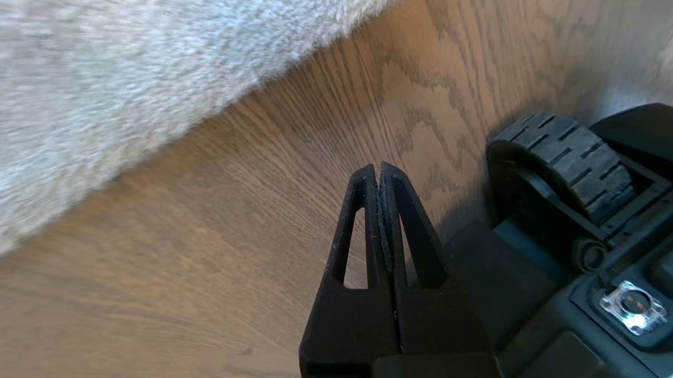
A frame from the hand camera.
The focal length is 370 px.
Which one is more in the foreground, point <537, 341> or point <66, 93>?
point <66, 93>
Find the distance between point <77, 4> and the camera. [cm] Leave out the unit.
16.3
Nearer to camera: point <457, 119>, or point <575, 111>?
point <457, 119>
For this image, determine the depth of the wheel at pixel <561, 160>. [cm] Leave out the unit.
32.2
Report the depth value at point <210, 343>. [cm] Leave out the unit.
39.5
